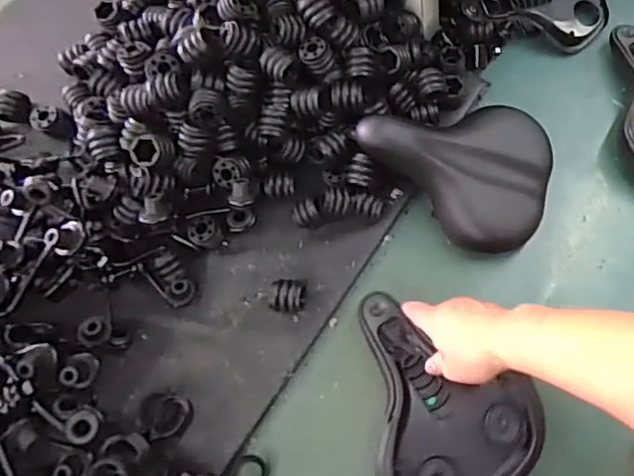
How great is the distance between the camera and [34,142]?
2.868 ft

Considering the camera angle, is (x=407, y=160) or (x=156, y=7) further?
(x=156, y=7)

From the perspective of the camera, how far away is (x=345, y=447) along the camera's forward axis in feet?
2.372

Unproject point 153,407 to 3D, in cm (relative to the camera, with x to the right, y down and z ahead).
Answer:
(-16.9, 18.1, 73.5)

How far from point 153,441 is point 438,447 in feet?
1.001

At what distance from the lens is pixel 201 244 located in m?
0.779

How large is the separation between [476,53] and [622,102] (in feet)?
0.739

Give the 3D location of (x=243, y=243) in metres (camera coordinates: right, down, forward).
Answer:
(-0.087, 0.002, 0.792)

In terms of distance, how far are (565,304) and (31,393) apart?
1.949 ft

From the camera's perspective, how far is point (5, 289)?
70.1 cm

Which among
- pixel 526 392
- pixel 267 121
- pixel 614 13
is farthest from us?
pixel 614 13

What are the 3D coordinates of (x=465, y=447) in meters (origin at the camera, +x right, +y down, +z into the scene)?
(0.166, 0.225, 0.640)

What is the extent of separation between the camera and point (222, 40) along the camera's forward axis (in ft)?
2.284

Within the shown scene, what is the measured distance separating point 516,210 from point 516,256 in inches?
3.63

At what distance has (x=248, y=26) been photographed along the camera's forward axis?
68.9 centimetres

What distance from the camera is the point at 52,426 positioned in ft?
2.278

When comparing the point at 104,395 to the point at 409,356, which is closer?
the point at 409,356

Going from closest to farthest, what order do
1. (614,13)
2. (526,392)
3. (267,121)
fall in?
(526,392) → (267,121) → (614,13)

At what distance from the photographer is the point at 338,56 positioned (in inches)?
27.70

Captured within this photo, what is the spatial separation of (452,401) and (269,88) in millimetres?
432

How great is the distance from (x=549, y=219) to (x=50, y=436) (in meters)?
0.605

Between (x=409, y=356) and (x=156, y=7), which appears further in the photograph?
(x=156, y=7)

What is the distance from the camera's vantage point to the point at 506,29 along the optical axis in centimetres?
76.6
